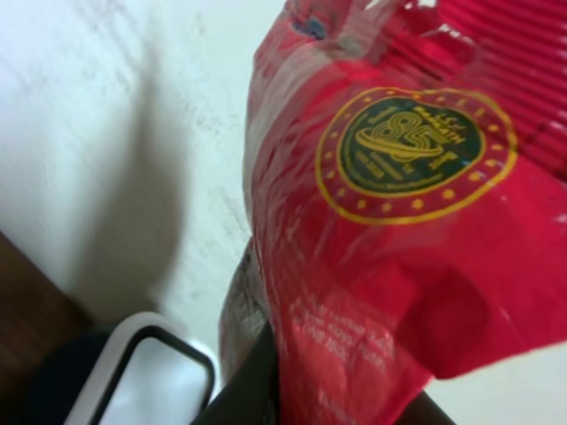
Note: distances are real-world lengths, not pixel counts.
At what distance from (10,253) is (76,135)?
0.098 m

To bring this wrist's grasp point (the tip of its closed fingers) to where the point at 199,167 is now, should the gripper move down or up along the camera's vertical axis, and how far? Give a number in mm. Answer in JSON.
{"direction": "up", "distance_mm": 63}

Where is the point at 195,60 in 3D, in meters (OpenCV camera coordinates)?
(-0.048, -0.084, 0.215)

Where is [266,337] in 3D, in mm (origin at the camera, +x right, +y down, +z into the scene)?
(-3, 27, 82)

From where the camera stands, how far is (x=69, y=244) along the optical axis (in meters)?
0.269

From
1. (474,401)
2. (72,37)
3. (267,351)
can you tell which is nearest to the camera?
(267,351)

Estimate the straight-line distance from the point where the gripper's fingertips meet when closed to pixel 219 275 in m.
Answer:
0.191

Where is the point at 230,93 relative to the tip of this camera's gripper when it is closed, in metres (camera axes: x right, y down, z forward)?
(-0.038, -0.102, 0.127)

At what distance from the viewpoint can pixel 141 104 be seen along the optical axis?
22.6 cm

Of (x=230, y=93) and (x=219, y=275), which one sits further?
(x=219, y=275)

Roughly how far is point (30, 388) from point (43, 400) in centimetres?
1.6

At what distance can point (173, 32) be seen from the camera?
20.9 centimetres

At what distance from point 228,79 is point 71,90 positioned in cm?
8.8

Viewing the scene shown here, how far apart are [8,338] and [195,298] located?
4.33 inches

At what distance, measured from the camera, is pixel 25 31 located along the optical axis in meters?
0.212

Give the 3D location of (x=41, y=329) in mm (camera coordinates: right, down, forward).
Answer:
(-156, 76, 262)

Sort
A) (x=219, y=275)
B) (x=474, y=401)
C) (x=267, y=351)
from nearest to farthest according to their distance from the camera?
(x=267, y=351) → (x=219, y=275) → (x=474, y=401)

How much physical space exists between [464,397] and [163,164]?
0.955ft

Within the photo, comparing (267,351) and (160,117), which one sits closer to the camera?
(267,351)

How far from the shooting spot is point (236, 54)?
21.3 cm

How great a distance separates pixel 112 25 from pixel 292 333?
0.209 m

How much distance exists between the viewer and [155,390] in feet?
0.721

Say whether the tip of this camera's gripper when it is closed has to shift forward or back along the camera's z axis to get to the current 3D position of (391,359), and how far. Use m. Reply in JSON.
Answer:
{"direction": "back", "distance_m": 0.040}

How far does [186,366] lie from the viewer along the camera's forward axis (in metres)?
0.240

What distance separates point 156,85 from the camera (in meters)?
0.221

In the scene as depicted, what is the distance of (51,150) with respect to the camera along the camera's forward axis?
240 millimetres
